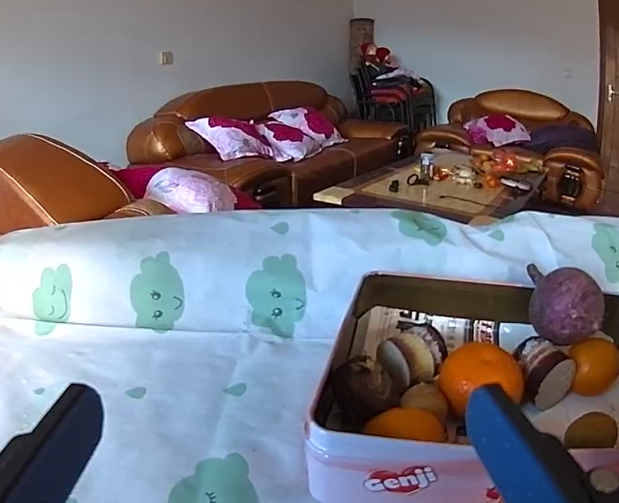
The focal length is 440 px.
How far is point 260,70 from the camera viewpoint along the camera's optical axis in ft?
11.002

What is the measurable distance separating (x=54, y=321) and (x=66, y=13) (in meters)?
2.435

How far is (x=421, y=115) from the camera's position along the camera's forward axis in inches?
159.34

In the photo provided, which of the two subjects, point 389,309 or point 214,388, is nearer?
point 214,388

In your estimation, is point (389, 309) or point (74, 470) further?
point (389, 309)

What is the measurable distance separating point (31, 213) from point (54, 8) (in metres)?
1.674

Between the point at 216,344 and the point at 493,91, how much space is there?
163.61 inches

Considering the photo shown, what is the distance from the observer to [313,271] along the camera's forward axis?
12.44 inches

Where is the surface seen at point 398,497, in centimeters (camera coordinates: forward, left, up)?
(16.1, -3.9, -10.2)

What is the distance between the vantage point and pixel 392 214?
348 mm

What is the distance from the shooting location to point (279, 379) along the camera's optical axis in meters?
0.260

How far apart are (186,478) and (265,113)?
3071 millimetres

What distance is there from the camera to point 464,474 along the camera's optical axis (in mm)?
147

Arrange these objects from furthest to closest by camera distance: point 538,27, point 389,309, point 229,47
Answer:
1. point 538,27
2. point 229,47
3. point 389,309

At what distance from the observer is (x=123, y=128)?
247.4 centimetres

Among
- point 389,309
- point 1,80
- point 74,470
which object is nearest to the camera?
point 74,470

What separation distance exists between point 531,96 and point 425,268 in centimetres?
397.0

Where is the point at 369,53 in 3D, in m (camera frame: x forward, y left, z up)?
(4.054, -0.615, 1.978)

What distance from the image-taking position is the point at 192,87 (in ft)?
9.369

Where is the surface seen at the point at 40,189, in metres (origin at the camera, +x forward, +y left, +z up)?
(1.019, 0.724, 0.174)

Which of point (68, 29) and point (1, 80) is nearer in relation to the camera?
point (1, 80)

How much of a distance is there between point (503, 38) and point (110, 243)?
4.418 m

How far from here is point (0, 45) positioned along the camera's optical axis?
1673 millimetres
